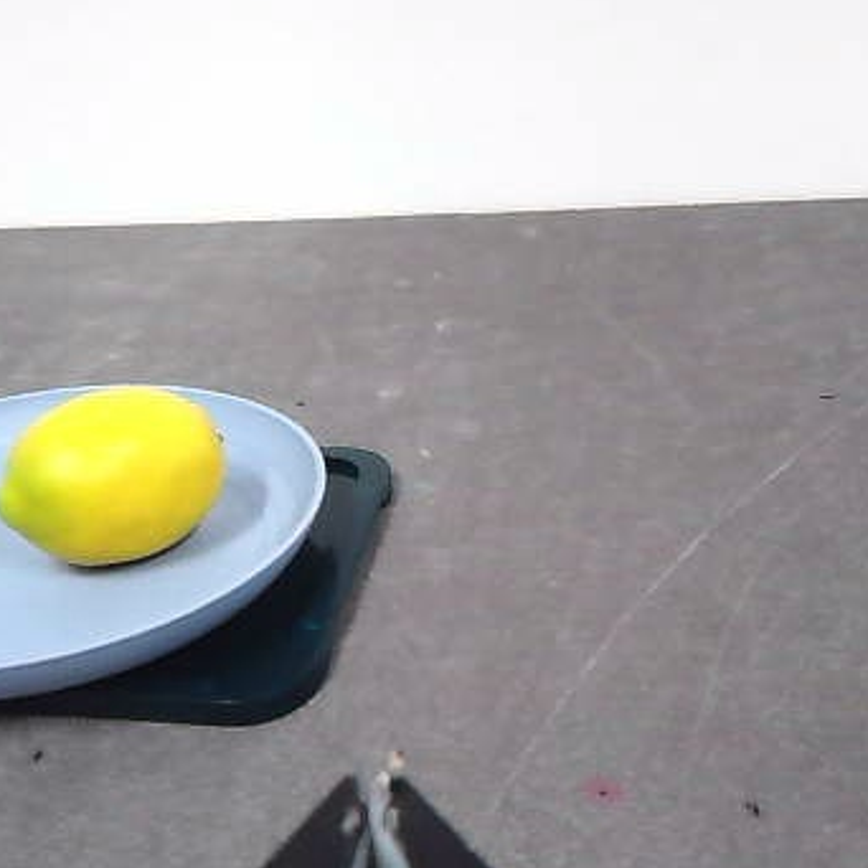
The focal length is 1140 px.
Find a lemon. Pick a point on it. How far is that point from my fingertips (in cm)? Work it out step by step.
Where the fingertips would meet: at (382, 860), depth ~ 12.3 cm
Lemon: at (112, 475), depth ~ 36.1 cm
Ahead = object depth - fingertip depth = 36.1 - 12.3 = 23.8 cm
Right of the fingertips ~ -8.3 cm
Down from the fingertips ~ -6.4 cm
Straight-line distance = sqrt(ahead**2 + right**2 + down**2) = sqrt(23.8**2 + (-8.3)**2 + (-6.4)**2) = 26.0 cm
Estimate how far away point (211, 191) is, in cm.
76.6
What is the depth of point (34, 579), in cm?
38.9
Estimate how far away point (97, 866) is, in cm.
29.1
